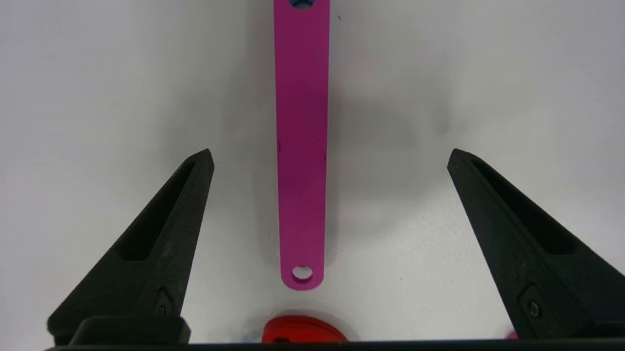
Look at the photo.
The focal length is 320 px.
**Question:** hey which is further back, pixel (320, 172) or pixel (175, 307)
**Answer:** pixel (320, 172)

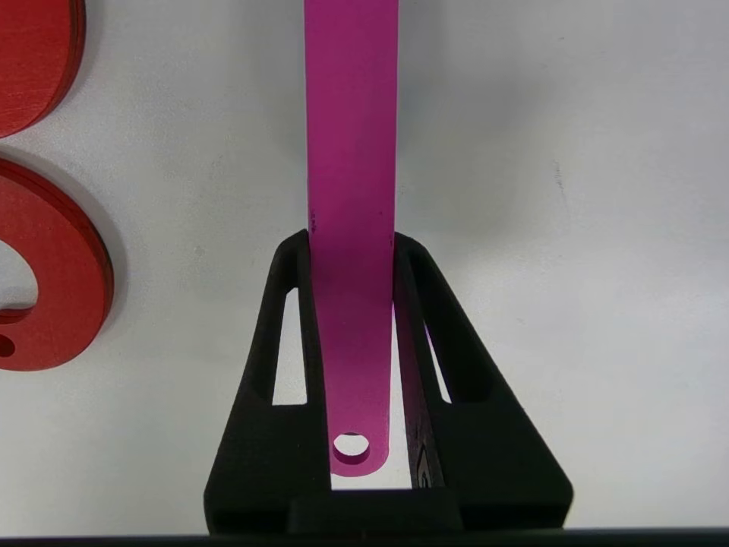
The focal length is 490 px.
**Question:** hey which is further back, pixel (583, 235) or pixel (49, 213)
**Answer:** pixel (583, 235)

